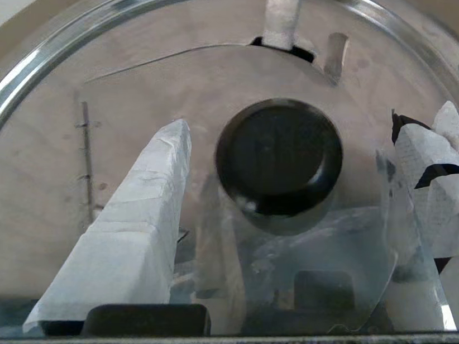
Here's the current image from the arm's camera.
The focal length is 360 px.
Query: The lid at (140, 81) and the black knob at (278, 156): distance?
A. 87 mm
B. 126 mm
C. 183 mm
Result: A
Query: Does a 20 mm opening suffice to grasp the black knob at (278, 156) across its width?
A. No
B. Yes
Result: A
